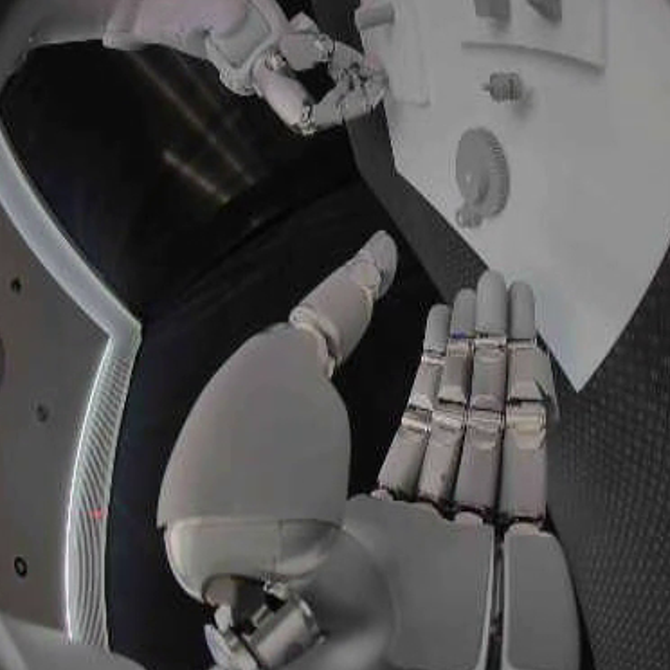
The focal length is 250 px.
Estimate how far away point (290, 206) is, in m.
1.303
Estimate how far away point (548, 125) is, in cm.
9.2
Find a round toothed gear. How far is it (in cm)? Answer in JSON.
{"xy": [481, 166], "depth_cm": 15.4}
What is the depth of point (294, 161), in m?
1.126
